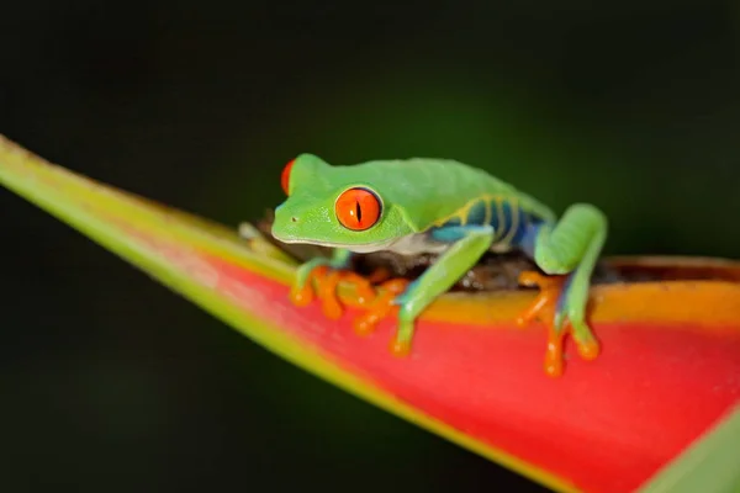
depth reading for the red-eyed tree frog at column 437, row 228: 0.197 m
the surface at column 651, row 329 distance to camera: 0.169 m
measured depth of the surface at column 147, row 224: 0.181 m
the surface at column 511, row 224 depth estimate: 0.209 m
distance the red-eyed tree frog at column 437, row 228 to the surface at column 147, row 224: 0.044 m
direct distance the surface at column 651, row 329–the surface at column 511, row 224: 0.045 m
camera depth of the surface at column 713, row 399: 0.168 m
